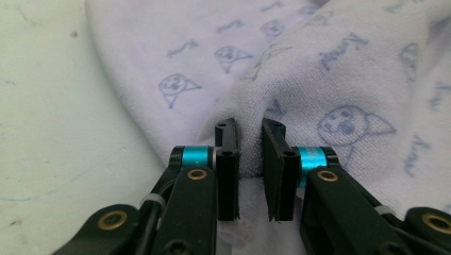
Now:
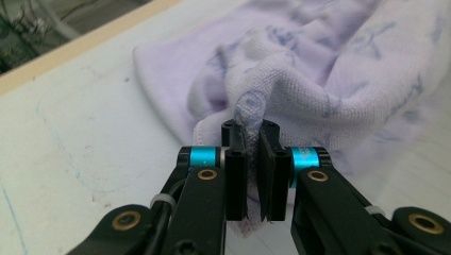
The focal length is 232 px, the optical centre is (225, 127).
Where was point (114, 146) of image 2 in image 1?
[42, 128]
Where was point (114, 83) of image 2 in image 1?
[54, 36]
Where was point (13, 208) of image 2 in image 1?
out of view
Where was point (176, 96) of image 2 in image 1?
[143, 66]
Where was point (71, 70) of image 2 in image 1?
out of view
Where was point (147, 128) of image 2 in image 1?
[96, 107]
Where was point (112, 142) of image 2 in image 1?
[39, 123]
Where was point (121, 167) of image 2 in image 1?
[49, 162]
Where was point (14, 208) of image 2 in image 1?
out of view
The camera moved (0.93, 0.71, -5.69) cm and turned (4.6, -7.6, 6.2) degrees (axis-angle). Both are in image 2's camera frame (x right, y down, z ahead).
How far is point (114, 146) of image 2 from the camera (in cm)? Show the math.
Same point in image 1: (42, 128)
Lens distortion: small
Without the rotation = (42, 128) rotated by (-4.6, 7.6, -6.2) degrees = (88, 162)
Parallax in x = 88 - 114 = -26 px
Pixels from centre = 88 - 225 = -137 px
Depth = (focal length · move right - pixels from centre · move ahead) / parallax = (232 · 0.93 - (-137) · (-5.69)) / (-26) = (215.76 - 779.53) / (-26) = -563.77 / (-26) = 21.7 cm
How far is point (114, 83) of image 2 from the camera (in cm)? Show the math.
Same point in image 1: (54, 36)
Lens distortion: small
Without the rotation = (54, 36) rotated by (-4.6, 7.6, -6.2) degrees = (94, 79)
Parallax in x = 94 - 114 = -20 px
Pixels from centre = 94 - 225 = -131 px
Depth = (focal length · move right - pixels from centre · move ahead) / parallax = (232 · 0.93 - (-131) · (-5.69)) / (-20) = (215.76 - 745.39) / (-20) = -529.63 / (-20) = 26.5 cm
